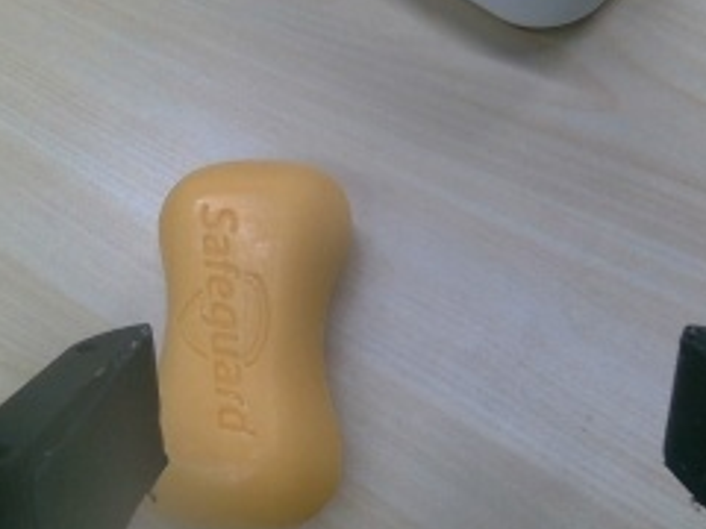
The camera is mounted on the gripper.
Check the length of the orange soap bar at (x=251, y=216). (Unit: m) 0.088
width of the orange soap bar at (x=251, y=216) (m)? 0.037
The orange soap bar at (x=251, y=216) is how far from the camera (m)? 0.155
